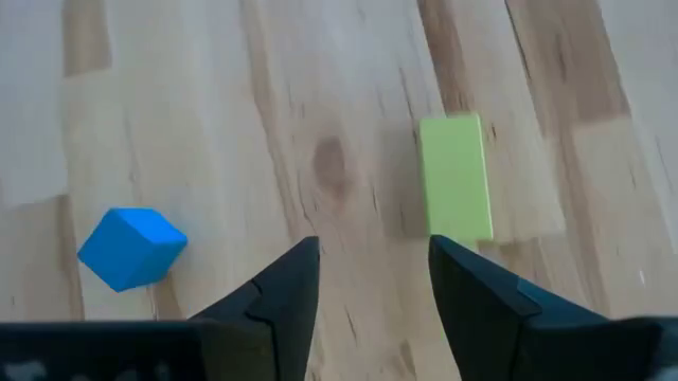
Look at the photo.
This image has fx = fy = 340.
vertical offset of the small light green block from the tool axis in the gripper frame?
up by 0.6 inches

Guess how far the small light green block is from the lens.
6.4 inches

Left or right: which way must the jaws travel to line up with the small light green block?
right

